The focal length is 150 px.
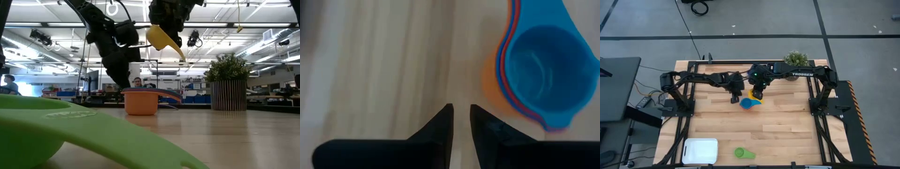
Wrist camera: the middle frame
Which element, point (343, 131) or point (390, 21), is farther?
point (390, 21)

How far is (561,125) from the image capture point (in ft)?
0.349

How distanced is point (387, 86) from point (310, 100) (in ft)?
0.245

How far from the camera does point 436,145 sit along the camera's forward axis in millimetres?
38

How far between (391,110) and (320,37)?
0.108 metres

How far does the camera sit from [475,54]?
0.174 m

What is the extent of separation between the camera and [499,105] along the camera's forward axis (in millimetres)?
168

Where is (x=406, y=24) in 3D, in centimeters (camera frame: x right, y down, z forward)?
(-5.1, -6.9, 17.1)

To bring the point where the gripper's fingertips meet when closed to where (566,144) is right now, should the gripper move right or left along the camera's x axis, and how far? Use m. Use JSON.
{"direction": "right", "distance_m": 0.018}

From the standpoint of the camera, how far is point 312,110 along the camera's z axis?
148 millimetres

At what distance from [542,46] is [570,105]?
0.175 ft

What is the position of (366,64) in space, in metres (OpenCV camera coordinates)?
(-0.090, -0.023, 0.160)

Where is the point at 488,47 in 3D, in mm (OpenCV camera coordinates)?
(43, -45, 177)

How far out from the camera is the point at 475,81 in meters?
0.169

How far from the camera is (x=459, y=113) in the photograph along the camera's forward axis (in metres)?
0.162

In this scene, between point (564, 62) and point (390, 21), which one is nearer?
point (564, 62)

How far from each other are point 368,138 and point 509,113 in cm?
15.0

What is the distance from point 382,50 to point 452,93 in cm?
8.9

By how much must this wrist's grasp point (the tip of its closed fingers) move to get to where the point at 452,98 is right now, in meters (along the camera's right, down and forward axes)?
(-0.008, -0.005, 0.054)

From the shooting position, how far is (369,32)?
0.165 m

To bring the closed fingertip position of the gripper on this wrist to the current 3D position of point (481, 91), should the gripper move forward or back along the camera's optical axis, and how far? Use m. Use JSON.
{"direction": "forward", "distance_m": 0.059}

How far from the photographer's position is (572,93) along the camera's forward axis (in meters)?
0.116

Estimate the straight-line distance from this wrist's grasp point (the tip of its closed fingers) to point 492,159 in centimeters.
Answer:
4.4

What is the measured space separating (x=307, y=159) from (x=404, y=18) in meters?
0.169
